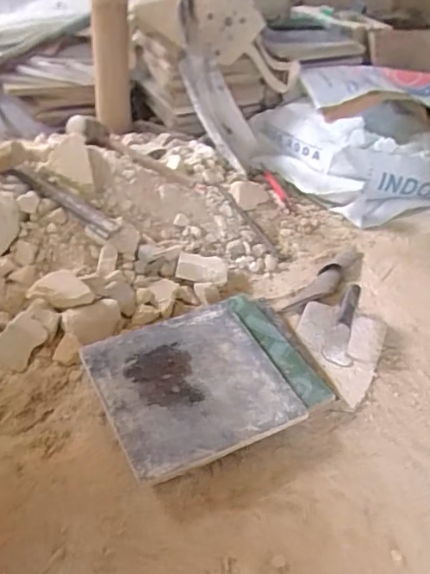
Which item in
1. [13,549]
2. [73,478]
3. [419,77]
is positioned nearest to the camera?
[13,549]

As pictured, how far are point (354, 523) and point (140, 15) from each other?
131.2cm

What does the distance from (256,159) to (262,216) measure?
0.253m

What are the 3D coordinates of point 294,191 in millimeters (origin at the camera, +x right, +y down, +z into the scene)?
(191, -227, 1326)

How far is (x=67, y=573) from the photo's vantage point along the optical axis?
2.016 feet

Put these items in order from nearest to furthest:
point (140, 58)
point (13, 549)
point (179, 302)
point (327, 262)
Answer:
point (13, 549) → point (179, 302) → point (327, 262) → point (140, 58)

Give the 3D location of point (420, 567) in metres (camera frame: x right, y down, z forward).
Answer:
(0.240, 0.326, 0.613)

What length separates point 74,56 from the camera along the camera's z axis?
1514mm

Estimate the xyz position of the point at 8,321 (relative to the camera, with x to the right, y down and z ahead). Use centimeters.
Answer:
(-33.3, 5.7, 89.0)

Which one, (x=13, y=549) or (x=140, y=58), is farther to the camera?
(x=140, y=58)

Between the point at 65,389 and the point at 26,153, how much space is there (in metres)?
0.496

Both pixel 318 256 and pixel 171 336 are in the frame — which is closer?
pixel 171 336

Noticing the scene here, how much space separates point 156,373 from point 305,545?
12.21 inches

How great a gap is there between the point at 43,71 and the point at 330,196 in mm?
835

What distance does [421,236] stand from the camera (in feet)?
3.908

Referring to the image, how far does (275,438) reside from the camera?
2.521ft

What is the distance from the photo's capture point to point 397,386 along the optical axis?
851 mm

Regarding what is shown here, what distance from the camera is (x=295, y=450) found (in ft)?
2.484

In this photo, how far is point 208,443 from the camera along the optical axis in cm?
71.4

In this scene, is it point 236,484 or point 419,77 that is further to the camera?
point 419,77

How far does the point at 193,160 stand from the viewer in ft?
4.173

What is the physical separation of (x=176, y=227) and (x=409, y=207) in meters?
0.575

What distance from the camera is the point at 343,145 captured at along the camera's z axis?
1270mm
